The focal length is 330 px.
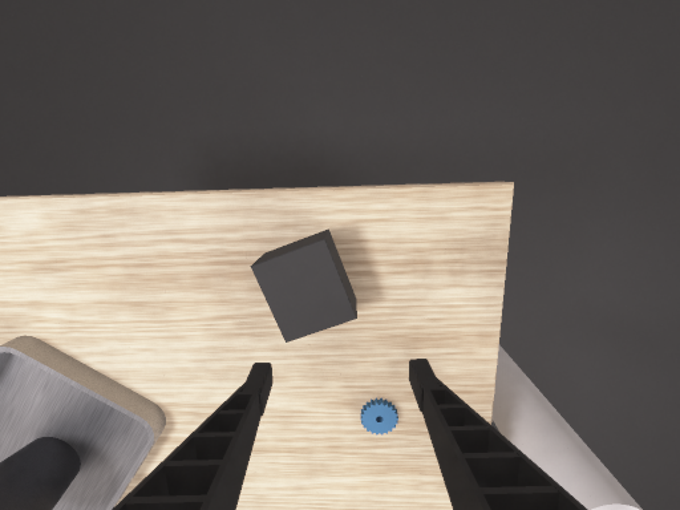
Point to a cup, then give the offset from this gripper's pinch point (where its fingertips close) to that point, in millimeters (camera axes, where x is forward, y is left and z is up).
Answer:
(37, 474), offset (172, 295, -161)

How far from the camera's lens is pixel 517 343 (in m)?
1.29

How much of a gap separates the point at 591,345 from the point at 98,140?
1.98 m

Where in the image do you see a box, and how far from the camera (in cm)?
(306,286), 26.3 cm

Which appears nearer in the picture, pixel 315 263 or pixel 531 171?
pixel 315 263

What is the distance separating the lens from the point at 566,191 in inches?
45.18

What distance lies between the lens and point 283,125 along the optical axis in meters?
1.12

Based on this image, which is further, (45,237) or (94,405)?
(94,405)

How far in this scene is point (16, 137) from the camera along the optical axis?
1163 mm

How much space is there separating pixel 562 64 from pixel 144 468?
1434mm

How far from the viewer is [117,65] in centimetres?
109.7

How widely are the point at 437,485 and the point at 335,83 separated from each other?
1.10 m

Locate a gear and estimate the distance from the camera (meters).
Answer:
(381, 421), 0.337 meters

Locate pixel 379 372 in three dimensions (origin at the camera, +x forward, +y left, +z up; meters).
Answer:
(0.332, -0.039, -0.118)

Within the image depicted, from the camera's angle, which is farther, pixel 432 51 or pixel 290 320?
pixel 432 51

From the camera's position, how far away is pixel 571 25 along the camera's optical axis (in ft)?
3.37

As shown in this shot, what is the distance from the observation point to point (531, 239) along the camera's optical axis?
1.19 m

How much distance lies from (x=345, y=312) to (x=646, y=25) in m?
1.43

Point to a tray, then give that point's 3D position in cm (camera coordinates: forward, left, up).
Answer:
(76, 419), at (35.4, 28.3, -17.6)

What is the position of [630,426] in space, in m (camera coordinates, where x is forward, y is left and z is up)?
(1.365, -1.201, -0.712)

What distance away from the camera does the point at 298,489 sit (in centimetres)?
37.1
